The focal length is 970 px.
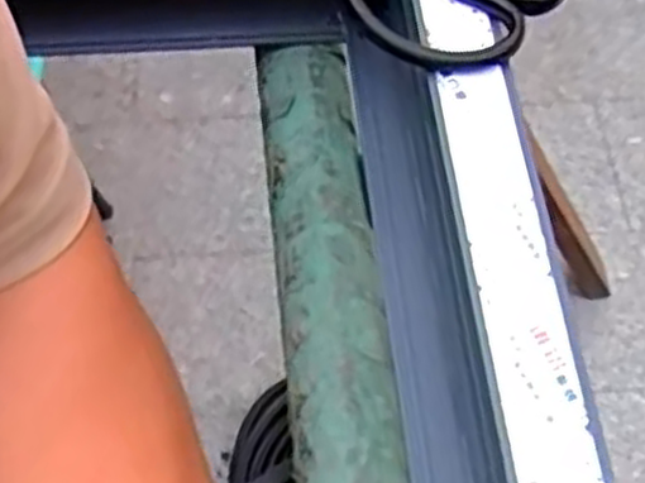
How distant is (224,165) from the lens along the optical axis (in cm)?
180.4

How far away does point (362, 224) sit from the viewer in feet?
1.618

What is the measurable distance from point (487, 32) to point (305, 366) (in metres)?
0.181

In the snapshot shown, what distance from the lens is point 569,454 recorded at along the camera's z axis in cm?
36.0

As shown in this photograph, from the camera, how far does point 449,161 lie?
0.431 m

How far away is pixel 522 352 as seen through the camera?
0.380 metres

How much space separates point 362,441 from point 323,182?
13.8cm

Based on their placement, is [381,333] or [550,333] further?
[381,333]

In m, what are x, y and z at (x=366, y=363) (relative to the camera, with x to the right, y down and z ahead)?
(0.020, 0.057, 0.457)

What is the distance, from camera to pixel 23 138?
32.4cm

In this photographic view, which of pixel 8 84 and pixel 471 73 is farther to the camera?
pixel 471 73

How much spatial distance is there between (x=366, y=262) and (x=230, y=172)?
4.360 feet

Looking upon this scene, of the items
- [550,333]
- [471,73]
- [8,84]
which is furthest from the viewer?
[471,73]

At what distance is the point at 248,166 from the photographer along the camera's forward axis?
5.982 feet

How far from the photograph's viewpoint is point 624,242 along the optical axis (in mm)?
1719

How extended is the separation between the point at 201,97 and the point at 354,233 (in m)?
1.414

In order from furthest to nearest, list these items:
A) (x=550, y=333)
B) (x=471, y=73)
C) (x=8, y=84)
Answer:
(x=471, y=73) > (x=550, y=333) > (x=8, y=84)

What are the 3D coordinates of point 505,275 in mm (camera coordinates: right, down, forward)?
(74, 13, 396)

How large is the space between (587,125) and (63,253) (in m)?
1.634

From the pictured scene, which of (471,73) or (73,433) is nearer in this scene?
(73,433)

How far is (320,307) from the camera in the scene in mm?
465

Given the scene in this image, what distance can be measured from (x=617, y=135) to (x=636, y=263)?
0.255m

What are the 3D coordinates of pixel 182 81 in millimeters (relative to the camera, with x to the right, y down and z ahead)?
(-269, -309, 1861)
